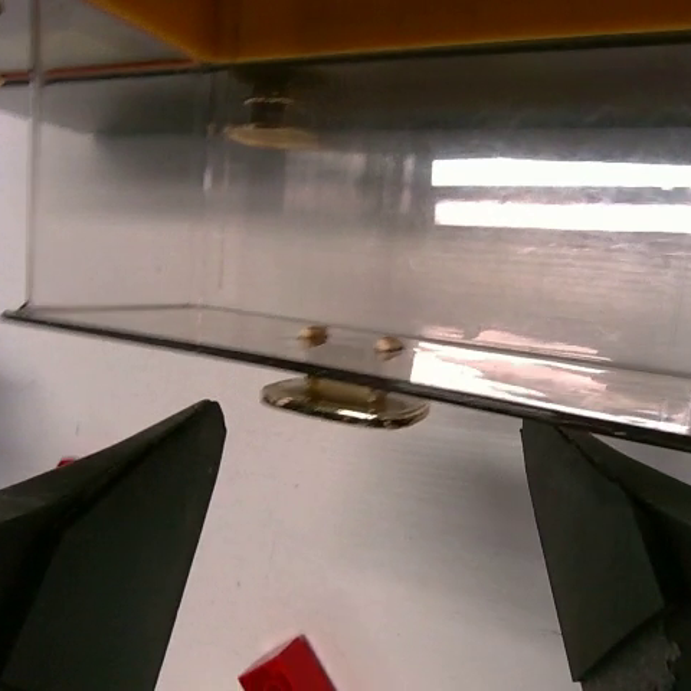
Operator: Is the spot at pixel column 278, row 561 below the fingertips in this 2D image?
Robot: Yes.
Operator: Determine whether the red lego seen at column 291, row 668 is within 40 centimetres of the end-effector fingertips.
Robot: Yes.
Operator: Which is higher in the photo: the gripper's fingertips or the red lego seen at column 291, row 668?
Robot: The gripper's fingertips.
